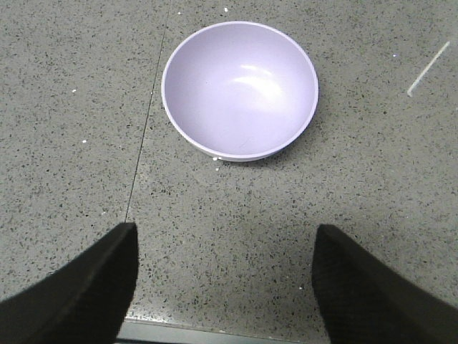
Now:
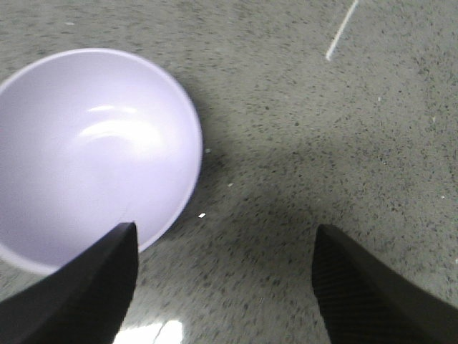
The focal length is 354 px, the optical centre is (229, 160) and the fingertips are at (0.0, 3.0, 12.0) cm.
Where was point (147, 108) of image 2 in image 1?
[282, 74]
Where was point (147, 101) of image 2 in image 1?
[284, 68]
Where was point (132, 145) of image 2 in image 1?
[262, 97]
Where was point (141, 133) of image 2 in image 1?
[271, 91]
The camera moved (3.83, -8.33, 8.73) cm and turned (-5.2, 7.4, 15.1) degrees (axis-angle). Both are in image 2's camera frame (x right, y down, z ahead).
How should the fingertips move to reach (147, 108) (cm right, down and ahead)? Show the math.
In image 1: (282, 74)
Lens distortion: small
Without the rotation = (282, 74) rotated by (5.2, -7.4, -15.1) degrees = (208, 35)
Shift in y = 35 − 108 = -73 px
Pixels from centre = 35 − 160 = -125 px
Depth = (focal length × move down − pixels from centre × move ahead) / shift = (354 × (-8.33) − (-125) × 8.73) / (-73) = (-2948.82 − (-1091.25)) / (-73) = -1857.57 / (-73) = 25.4 cm
Right of the camera = (x − centre x) × depth / focal length = (147 − 229) × 25.4 / 354 = -5.9 cm
Down from the camera = (y − centre y) × depth / focal length = (108 − 160) × 25.4 / 354 = -3.7 cm
Offset = (right, down, depth) − fingertips = (-5.9, -3.7, 25.4) − (0.0, 3.0, 12.0) = (-5.9, -6.7, 13.4) cm
Would the fingertips close on that exact spot? no
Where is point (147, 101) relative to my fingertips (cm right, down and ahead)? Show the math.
In image 1: (284, 68)
Lens distortion: small
Without the rotation = (284, 68) rotated by (5.2, -7.4, -15.1) degrees = (209, 28)
Shift in y = 28 − 101 = -73 px
Pixels from centre = 28 − 160 = -132 px
Depth = (focal length × move down − pixels from centre × move ahead) / shift = (354 × (-8.33) − (-132) × 8.73) / (-73) = (-2948.82 − (-1152.36)) / (-73) = -1796.46 / (-73) = 24.6 cm
Right of the camera = (x − centre x) × depth / focal length = (147 − 229) × 24.6 / 354 = -5.7 cm
Down from the camera = (y − centre y) × depth / focal length = (101 − 160) × 24.6 / 354 = -4.1 cm
Offset = (right, down, depth) − fingertips = (-5.7, -4.1, 24.6) − (0.0, 3.0, 12.0) = (-5.7, -7.1, 12.6) cm
Would the fingertips close on that exact spot? no
